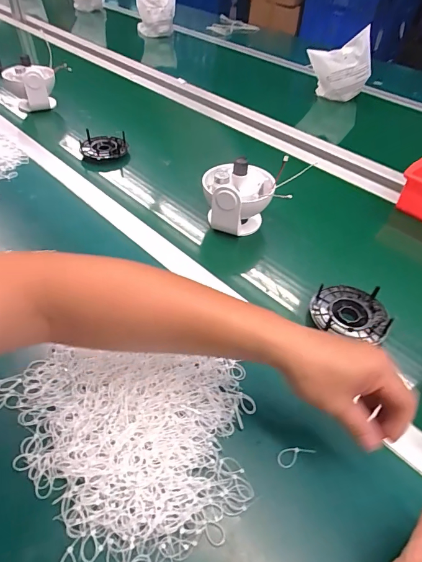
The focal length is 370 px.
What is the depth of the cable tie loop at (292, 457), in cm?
37.8
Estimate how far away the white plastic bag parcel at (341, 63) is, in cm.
104.5
